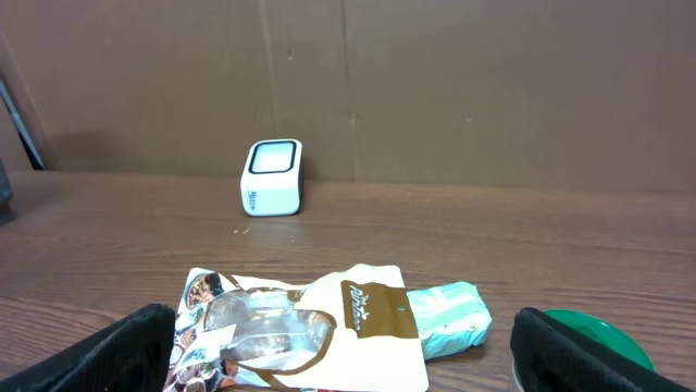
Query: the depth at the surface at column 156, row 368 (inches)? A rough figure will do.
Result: About 3 inches.
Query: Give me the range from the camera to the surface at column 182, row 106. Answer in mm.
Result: I'd estimate 696 millimetres.
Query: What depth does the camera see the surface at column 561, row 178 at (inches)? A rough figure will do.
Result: About 22 inches from the camera.
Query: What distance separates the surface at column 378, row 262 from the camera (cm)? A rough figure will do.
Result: About 43 centimetres.
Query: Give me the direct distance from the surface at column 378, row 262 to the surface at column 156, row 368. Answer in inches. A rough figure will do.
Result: Around 14 inches.
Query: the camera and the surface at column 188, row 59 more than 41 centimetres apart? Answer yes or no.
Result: yes
